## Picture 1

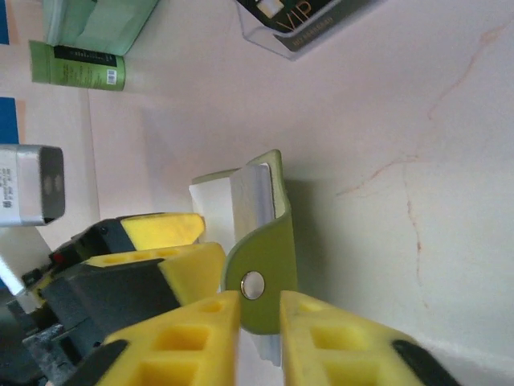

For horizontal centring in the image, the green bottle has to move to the right.
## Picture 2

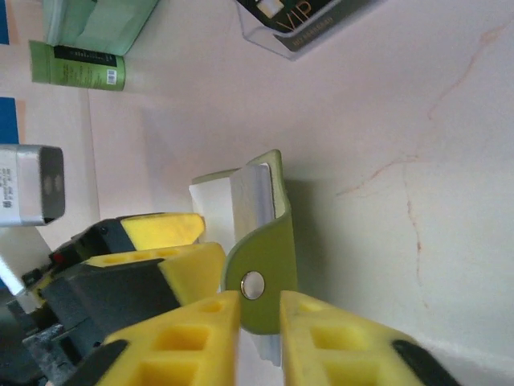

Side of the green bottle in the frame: left.
